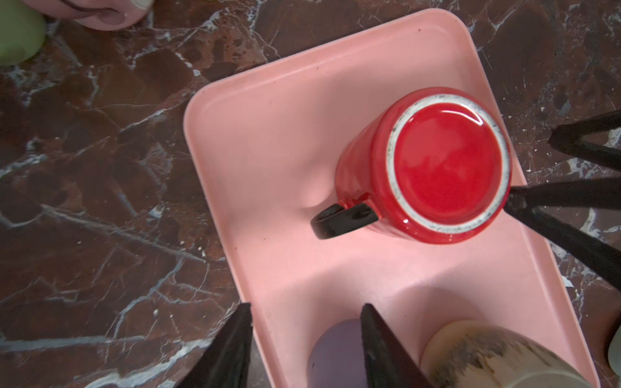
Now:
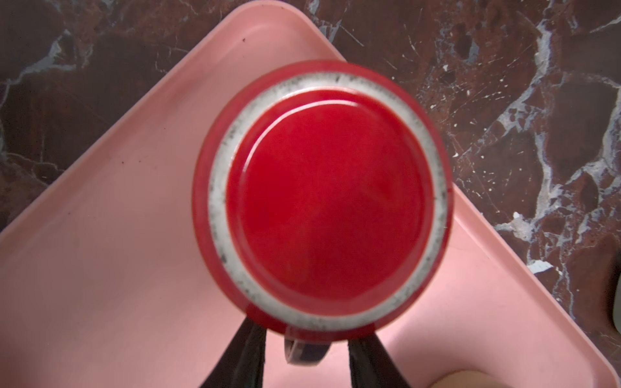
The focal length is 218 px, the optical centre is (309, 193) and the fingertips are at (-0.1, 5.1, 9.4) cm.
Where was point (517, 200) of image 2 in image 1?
[562, 224]
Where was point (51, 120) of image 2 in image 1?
[285, 24]
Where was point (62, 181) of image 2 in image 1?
[279, 63]
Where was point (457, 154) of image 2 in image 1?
[530, 170]
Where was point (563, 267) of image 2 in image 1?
[581, 292]
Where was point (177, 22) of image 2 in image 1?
[381, 2]
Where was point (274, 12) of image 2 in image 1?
[449, 21]
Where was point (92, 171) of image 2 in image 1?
[300, 63]
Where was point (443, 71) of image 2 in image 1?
[539, 110]
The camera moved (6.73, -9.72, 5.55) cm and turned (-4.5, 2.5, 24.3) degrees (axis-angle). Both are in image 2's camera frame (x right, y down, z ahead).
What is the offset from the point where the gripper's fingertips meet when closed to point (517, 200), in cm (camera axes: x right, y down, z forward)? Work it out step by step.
Match in image 1: (562, 224)
Lens distortion: small
With the camera's turn undone = (562, 224) rotated by (4.5, -2.5, -24.3) degrees = (531, 105)
Parallax in y = 105 - 200 = -95 px
Pixels from centre = 105 - 193 = -88 px
Depth = (focal length * move down - pixels from centre * move ahead) / parallax = (218 * (-9.72) - (-88) * 5.55) / (-95) = (-2118.96 - (-488.4)) / (-95) = -1630.56 / (-95) = 17.2 cm
Right of the camera = (x - centre x) * depth / focal length = (517 - 309) * 17.2 / 218 = 16.4 cm
Down from the camera = (y - centre y) * depth / focal length = (200 - 193) * 17.2 / 218 = 0.6 cm
From the fingertips = (right, down, depth) - fingertips = (16.4, 0.6, 17.2) - (-0.1, 5.1, 9.4) = (16.5, -4.5, 7.8) cm
Would the fingertips close on that exact spot? no
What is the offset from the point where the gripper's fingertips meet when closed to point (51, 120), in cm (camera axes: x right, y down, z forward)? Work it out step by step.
Match in image 1: (285, 24)
Lens distortion: small
With the camera's turn undone = (285, 24) rotated by (4.5, -2.5, -24.3) degrees = (197, 22)
Parallax in x = 197 - 51 = 146 px
Pixels from centre = 197 - 309 = -112 px
Depth = (focal length * move right - pixels from centre * move ahead) / parallax = (218 * 6.73 - (-112) * 5.55) / 146 = (1467.14 - (-621.6)) / 146 = 2088.74 / 146 = 14.3 cm
Right of the camera ≈ -17.0 cm
Down from the camera ≈ -4.5 cm
From the fingertips = (right, down, depth) - fingertips = (-17.0, -4.5, 14.3) - (-0.1, 5.1, 9.4) = (-16.9, -9.6, 4.9) cm
Would the fingertips close on that exact spot? no
